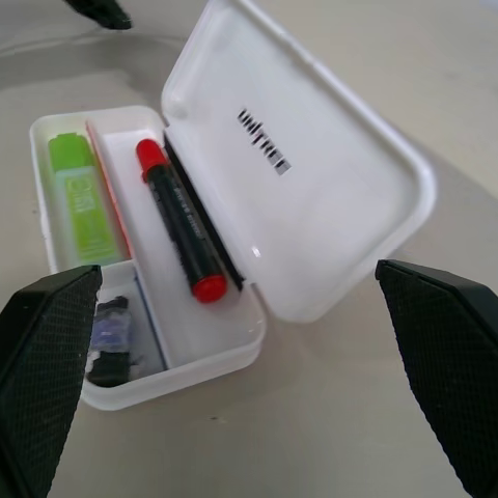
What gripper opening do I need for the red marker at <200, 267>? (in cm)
1.6 cm
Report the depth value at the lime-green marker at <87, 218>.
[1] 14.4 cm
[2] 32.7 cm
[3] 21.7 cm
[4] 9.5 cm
[3] 21.7 cm
